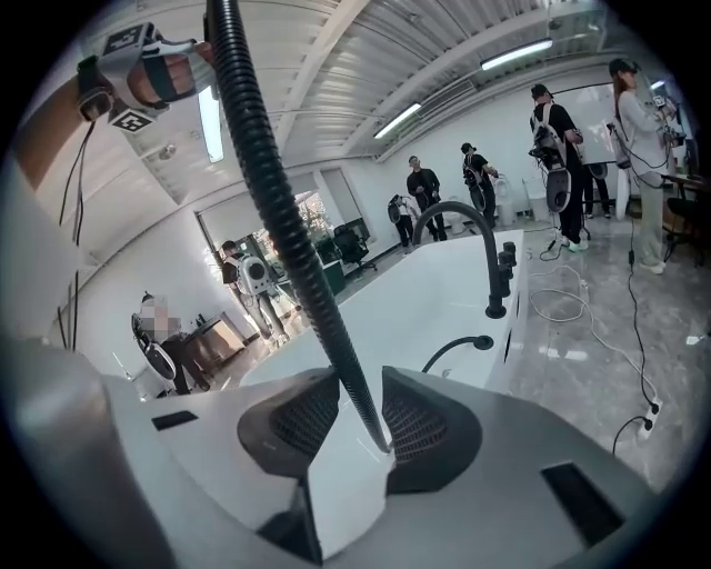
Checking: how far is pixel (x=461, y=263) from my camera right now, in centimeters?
102.3

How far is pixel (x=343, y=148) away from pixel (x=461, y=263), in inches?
153.6

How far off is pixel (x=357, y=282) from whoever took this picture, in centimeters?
323.2

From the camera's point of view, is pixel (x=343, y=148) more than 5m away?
no

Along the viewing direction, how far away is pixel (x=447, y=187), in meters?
3.435

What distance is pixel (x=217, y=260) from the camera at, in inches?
95.2

